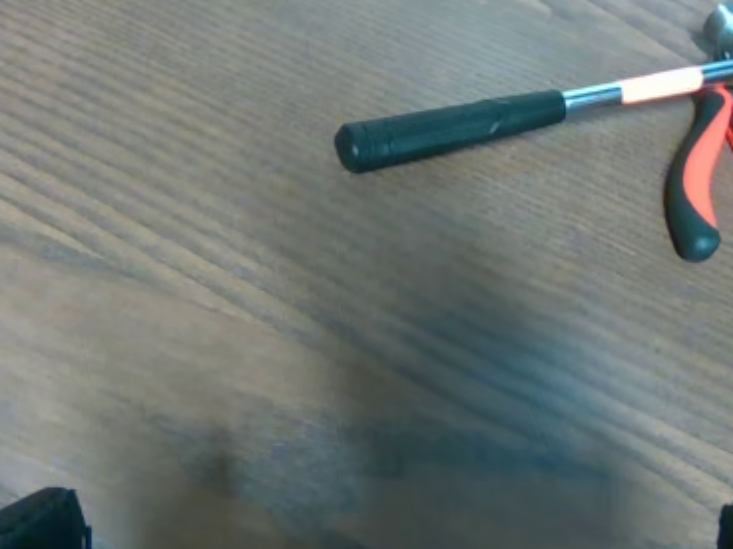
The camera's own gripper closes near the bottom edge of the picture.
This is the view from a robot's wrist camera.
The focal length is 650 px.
I need to move sideways to line up with the red-handled pliers, and the move is 123 millimeters to the right.
In the gripper's forward direction, the gap from the tips to the red-handled pliers measures 182 millimeters.
